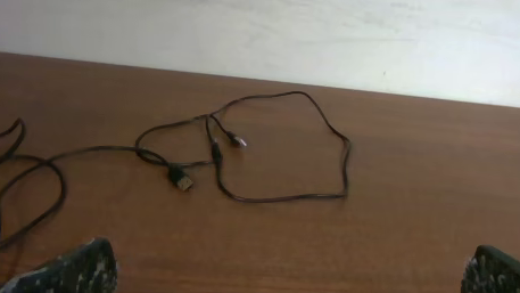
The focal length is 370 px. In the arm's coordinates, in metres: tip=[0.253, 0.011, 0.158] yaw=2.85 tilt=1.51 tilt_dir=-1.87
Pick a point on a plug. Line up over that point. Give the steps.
Plug: at (179, 177)
Where the gripper would land: below the picture
Error right in the picture ≈ -0.111 m
Error up in the picture ≈ 0.243 m
Picture right, in the arm's axes = (cos(yaw), sin(yaw)) = (cos(2.85), sin(2.85)) = (-0.958, 0.287)
Picture up, in the arm's axes = (-sin(yaw), cos(yaw)) = (-0.287, -0.958)
Move = error right × picture right + error up × picture up = -0.111 × (-0.958, 0.287) + 0.243 × (-0.287, -0.958) = (0.037, -0.265) m
Goal = tip + move = (0.253, 0.011) + (0.037, -0.265) = (0.290, -0.254) m
Distance to move = √(0.037² + (-0.265)²) = 0.268 m
Lined up before moving (within 0.02 m)? 0.268 ≥ 0.02, so no
